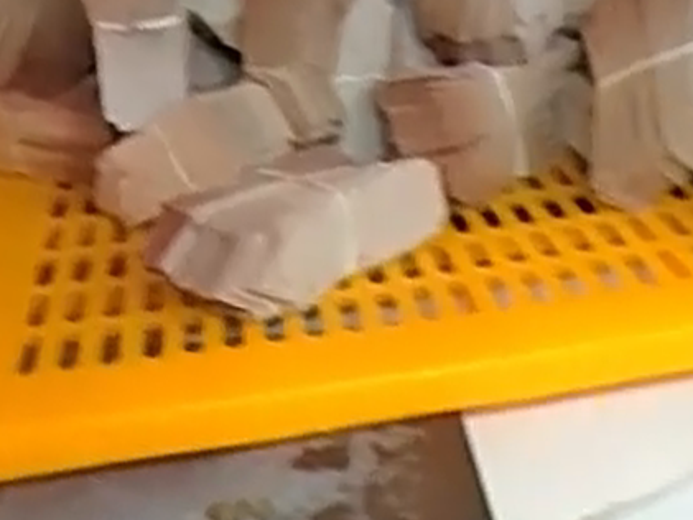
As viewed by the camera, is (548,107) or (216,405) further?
(548,107)

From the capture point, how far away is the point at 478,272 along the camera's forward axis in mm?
559

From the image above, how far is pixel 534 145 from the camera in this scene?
0.686m

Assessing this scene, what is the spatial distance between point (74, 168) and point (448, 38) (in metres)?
0.211

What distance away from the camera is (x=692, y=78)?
57.7cm

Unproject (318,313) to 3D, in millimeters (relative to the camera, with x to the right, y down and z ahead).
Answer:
(-11, 22, 558)

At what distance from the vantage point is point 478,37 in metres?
0.626

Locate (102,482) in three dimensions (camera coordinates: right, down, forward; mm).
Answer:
(-89, 82, 506)

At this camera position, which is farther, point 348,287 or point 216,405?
point 348,287

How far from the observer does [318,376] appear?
1.622 feet

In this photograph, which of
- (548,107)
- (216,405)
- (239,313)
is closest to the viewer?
(216,405)

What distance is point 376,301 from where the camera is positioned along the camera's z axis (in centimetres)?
55.8

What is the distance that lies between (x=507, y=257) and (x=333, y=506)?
14.9 cm

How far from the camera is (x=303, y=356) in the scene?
1.664 ft

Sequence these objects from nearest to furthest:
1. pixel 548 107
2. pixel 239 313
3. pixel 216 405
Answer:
1. pixel 216 405
2. pixel 239 313
3. pixel 548 107

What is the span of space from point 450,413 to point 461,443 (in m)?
0.014

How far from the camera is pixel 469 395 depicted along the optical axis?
495 mm

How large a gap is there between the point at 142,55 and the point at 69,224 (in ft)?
0.307

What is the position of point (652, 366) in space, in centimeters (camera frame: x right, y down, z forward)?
(12.0, 4.2, 50.1)

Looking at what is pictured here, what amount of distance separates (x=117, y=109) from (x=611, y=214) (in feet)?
0.781

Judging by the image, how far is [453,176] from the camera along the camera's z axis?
609 millimetres

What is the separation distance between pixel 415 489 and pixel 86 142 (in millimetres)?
287
